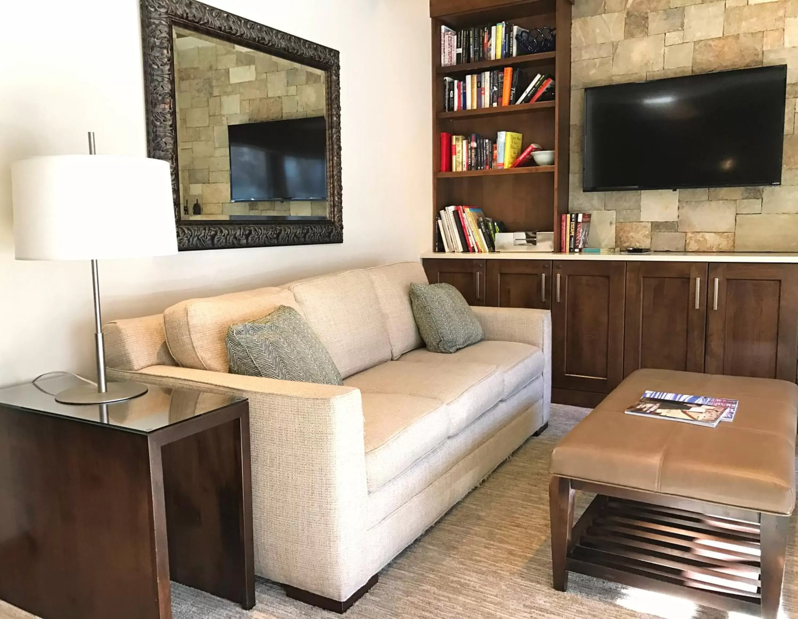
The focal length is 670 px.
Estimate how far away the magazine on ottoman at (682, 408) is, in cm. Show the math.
Endpoints: (628, 407), (734, 418)
Physical size ≈ 35.1 cm
Size in pixels = √((734 − 628)² + (418 − 407)²) = 107 px
Distance = focal length × physical size ÷ size in pixels = 670 × 35.1 ÷ 107 = 219.8 cm
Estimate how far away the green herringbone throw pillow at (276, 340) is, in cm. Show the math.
Endpoints: (227, 361), (340, 373)
Physical size ≈ 35.0 cm
Size in pixels = √((340 − 227)² + (373 − 361)²) = 114 px
Distance = focal length × physical size ÷ size in pixels = 670 × 35.0 ÷ 114 = 205.7 cm
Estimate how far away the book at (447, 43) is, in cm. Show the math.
Endpoints: (447, 27), (447, 65)
Physical size ≈ 24.7 cm
Size in pixels = 65 − 27 = 38 px
Distance = focal length × physical size ÷ size in pixels = 670 × 24.7 ÷ 38 = 435.5 cm
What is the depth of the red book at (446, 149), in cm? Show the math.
Endpoints: (445, 132), (445, 172)
Physical size ≈ 25.9 cm
Size in pixels = 172 − 132 = 40 px
Distance = focal length × physical size ÷ size in pixels = 670 × 25.9 ÷ 40 = 433.8 cm
